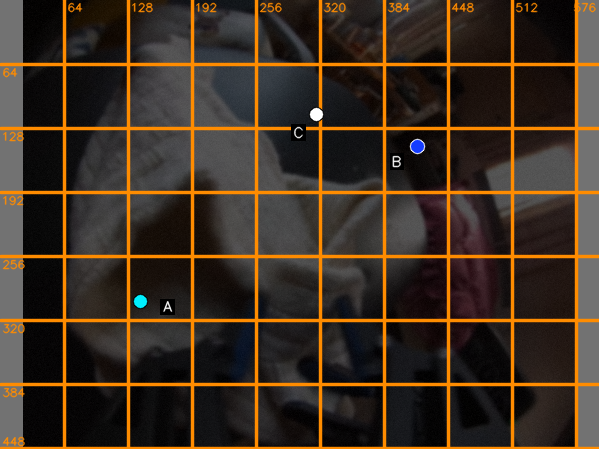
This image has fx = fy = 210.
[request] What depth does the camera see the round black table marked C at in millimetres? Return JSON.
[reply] {"answer_mm": 361}
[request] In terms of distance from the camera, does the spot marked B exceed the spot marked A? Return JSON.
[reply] {"answer": true}
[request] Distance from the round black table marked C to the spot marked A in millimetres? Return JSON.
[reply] {"answer_mm": 410}
